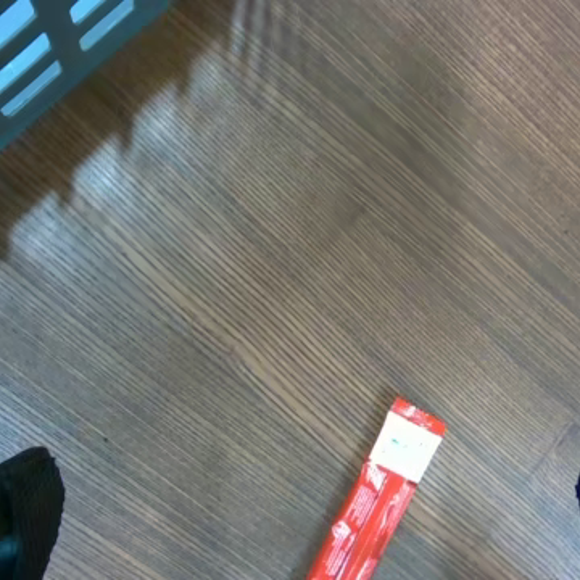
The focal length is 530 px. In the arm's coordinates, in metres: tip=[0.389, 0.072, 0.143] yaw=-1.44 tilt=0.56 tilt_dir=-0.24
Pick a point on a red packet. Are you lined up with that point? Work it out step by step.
Red packet: pixel (410, 437)
Spot straight below the gripper: (248, 382)
Offset right in the image ≈ 0.078 m
Offset up in the image ≈ -0.026 m
Image right, in the arm's axes = (cos(yaw), sin(yaw)) = (cos(-1.44), sin(-1.44)) = (0.130, -0.991)
Image up, in the arm's axes = (-sin(yaw), cos(yaw)) = (0.991, 0.130)
Move = offset right * image right + offset up * image up = 0.078 * (0.130, -0.991) + (-0.026) * (0.991, 0.130) = (-0.016, -0.081) m
Goal = tip + move = (0.389, 0.072) + (-0.016, -0.081) = (0.373, -0.009) m
Length of the move = sqrt((-0.016)^2 + (-0.081)^2) = 0.083 m
Lined up (within 0.02 m)? 0.083 >= 0.02, so no
